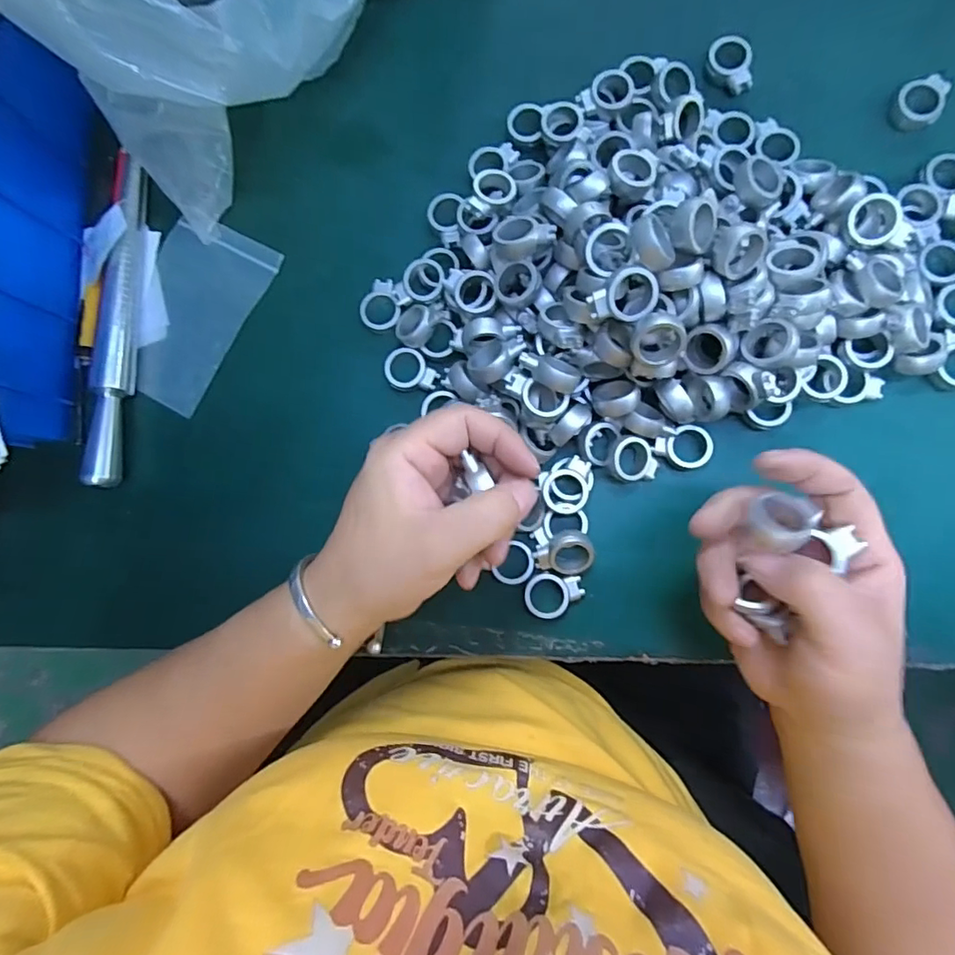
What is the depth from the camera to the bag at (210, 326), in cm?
35.3
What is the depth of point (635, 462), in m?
0.304
